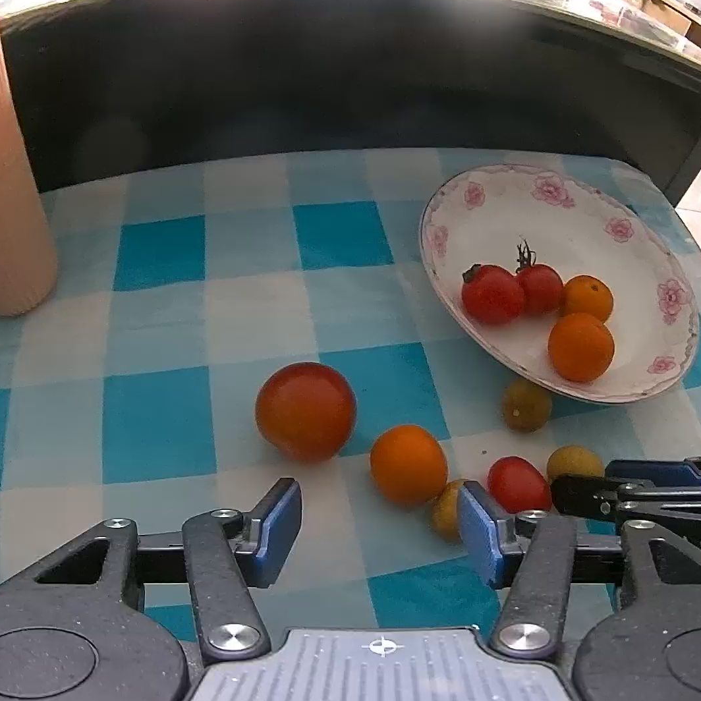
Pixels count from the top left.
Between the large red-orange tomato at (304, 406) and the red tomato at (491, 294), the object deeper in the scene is the red tomato.
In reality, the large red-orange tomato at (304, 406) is 4.2 cm wide.
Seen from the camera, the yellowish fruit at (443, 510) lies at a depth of 20.5 cm.
